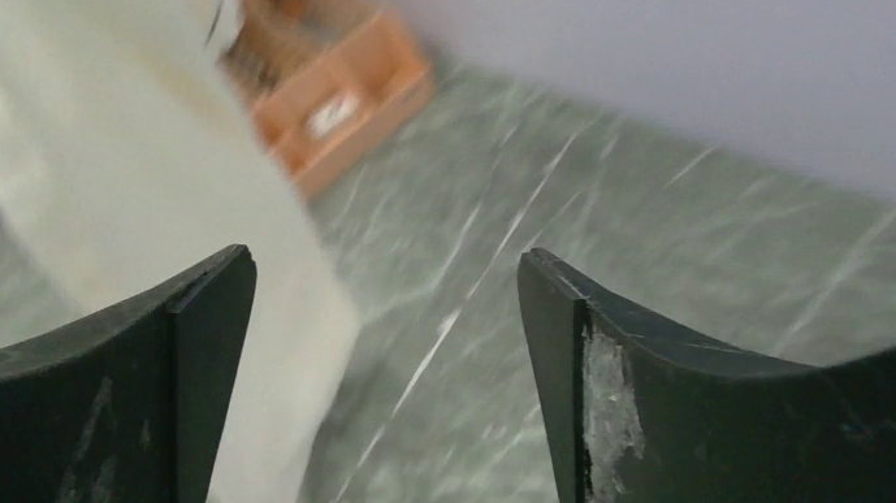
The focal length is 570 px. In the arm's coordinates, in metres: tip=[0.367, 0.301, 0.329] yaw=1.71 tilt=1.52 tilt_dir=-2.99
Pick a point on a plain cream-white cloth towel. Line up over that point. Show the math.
Plain cream-white cloth towel: pixel (134, 181)
Going straight down, the gripper lands at: (473, 487)
Offset right in the image ~ -0.132 m
Offset up in the image ~ 0.084 m
Image right, in the arm's axes = (cos(yaw), sin(yaw)) = (cos(1.71), sin(1.71)) = (-0.139, 0.990)
Image up, in the arm's axes = (-sin(yaw), cos(yaw)) = (-0.990, -0.139)
Move = offset right * image right + offset up * image up = -0.132 * (-0.139, 0.990) + 0.084 * (-0.990, -0.139) = (-0.065, -0.142) m
Target = tip + move = (0.367, 0.301) + (-0.065, -0.142) = (0.302, 0.159) m
Distance to move = sqrt((-0.065)**2 + (-0.142)**2) = 0.156 m
Already lined up (within 0.02 m)? 0.156 >= 0.02, so no
